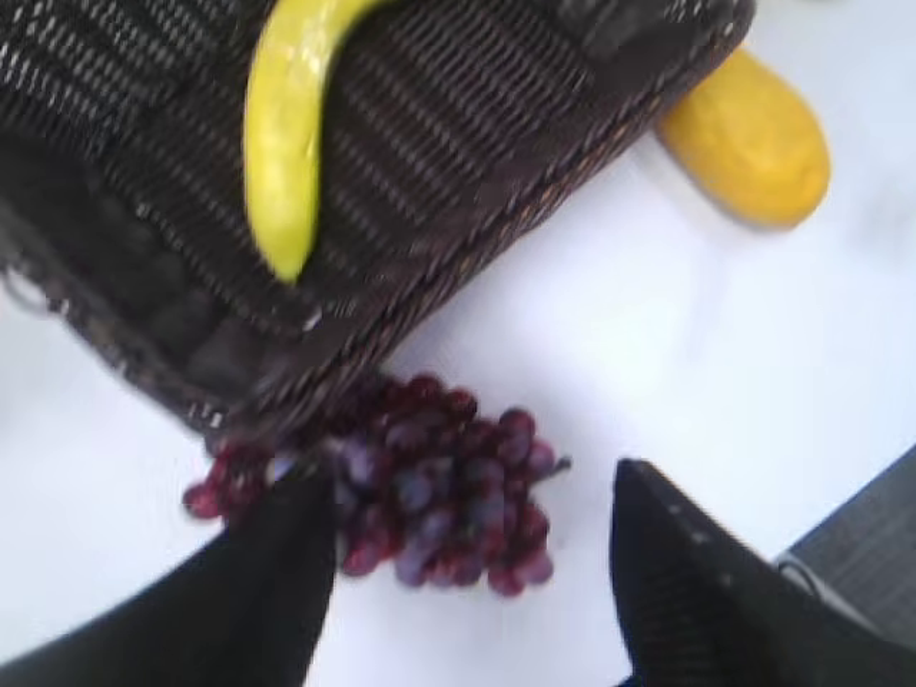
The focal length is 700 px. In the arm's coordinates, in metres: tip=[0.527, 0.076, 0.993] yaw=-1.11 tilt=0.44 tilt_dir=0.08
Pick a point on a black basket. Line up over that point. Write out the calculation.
Black basket: pixel (475, 108)
Spot straight below the gripper: (390, 413)
Error right in the image: about 0.039 m
Error up in the image: about 0.147 m
Image right, in the arm's axes = (cos(yaw), sin(yaw)) = (cos(-1.11), sin(-1.11)) = (0.445, -0.896)
Image up, in the arm's axes = (-sin(yaw), cos(yaw)) = (0.896, 0.445)
Move = error right * image right + error up * image up = 0.039 * (0.445, -0.896) + 0.147 * (0.896, 0.445) = (0.149, 0.030) m
Goal = tip + move = (0.527, 0.076) + (0.149, 0.030) = (0.676, 0.106) m
Distance to move = sqrt(0.149^2 + 0.030^2) = 0.152 m
Lined up to begin with (within 0.02 m)? 0.152 >= 0.02, so no
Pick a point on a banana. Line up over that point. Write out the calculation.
Banana: pixel (304, 32)
Spot straight below the gripper: (390, 413)
Error right in the image: about -0.041 m
Error up in the image: about 0.171 m
Image right, in the arm's axes = (cos(yaw), sin(yaw)) = (cos(-1.11), sin(-1.11)) = (0.445, -0.896)
Image up, in the arm's axes = (-sin(yaw), cos(yaw)) = (0.896, 0.445)
Move = error right * image right + error up * image up = -0.041 * (0.445, -0.896) + 0.171 * (0.896, 0.445) = (0.135, 0.113) m
Goal = tip + move = (0.527, 0.076) + (0.135, 0.113) = (0.662, 0.189) m
Distance to move = sqrt(0.135^2 + 0.113^2) = 0.176 m
Lined up to begin with (within 0.02 m)? 0.176 >= 0.02, so no
